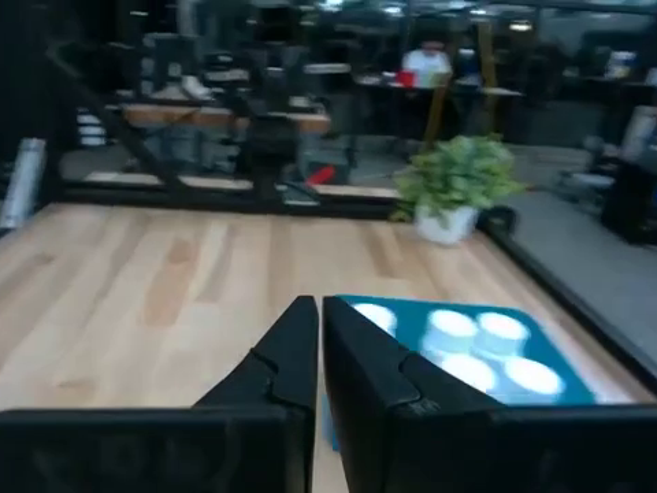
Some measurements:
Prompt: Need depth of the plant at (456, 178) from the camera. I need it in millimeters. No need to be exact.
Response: Its depth is about 650 millimetres.

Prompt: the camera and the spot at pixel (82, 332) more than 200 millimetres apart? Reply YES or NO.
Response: YES

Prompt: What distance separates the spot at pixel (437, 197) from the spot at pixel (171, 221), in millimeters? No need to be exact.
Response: 408 millimetres or so.

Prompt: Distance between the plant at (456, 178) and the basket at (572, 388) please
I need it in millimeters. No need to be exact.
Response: That's roughly 365 millimetres.

